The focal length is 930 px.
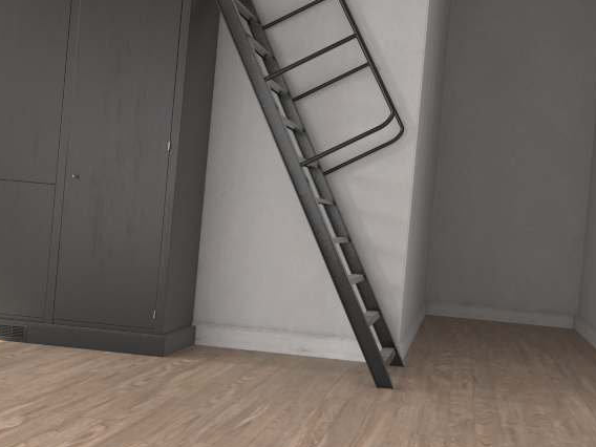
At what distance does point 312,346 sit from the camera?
5.78 metres

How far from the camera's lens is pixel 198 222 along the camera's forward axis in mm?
5870

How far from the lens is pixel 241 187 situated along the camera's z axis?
232 inches

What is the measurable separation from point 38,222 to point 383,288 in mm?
2067

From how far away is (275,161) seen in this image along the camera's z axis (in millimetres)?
5856

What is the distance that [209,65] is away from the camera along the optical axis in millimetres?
5790

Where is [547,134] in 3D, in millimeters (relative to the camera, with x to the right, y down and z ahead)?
(2456, -876, 9022)

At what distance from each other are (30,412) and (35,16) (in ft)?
8.72

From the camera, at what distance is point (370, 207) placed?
5747 millimetres

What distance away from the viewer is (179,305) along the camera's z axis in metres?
5.63

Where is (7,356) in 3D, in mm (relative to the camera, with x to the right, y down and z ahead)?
(-1503, 692, 4978)

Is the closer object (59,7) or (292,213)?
(59,7)

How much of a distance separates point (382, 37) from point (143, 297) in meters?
2.14

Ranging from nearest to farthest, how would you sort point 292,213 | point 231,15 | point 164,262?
1. point 231,15
2. point 164,262
3. point 292,213

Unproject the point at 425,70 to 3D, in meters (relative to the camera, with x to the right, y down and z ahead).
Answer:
(0.82, -0.98, 5.92)

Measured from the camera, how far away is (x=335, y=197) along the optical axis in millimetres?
5790

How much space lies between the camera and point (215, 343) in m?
5.89

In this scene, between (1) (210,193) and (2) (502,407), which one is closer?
(2) (502,407)

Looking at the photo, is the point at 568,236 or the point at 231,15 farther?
the point at 568,236

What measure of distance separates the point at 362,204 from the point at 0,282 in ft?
7.12

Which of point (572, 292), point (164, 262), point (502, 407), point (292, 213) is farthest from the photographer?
point (572, 292)

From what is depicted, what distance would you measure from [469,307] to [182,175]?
177 inches

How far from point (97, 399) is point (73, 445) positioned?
791 millimetres
